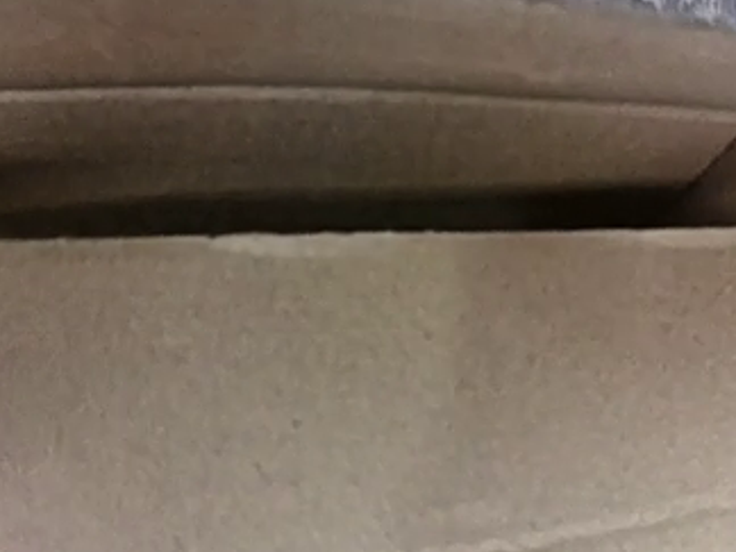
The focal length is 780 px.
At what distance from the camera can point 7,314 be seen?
67 mm

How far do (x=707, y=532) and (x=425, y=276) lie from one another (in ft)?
0.14

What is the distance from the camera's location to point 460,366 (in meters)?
0.08

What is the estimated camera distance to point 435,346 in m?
0.08

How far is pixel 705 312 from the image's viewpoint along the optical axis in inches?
3.43

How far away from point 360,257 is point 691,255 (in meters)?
0.04

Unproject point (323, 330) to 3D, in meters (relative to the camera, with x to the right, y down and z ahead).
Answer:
(-0.004, 0.005, 0.074)

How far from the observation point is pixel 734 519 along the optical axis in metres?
0.08

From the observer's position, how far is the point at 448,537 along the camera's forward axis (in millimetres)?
73

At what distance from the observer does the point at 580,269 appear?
83 mm

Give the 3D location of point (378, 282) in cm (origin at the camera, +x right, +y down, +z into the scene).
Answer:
(0.1, 0.1, 7.7)

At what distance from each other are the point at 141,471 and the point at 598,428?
0.153 feet

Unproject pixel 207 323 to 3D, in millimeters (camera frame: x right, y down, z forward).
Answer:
(-15, 4, 72)

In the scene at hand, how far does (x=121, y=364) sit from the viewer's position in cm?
6.9

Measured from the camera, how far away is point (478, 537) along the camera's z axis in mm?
73
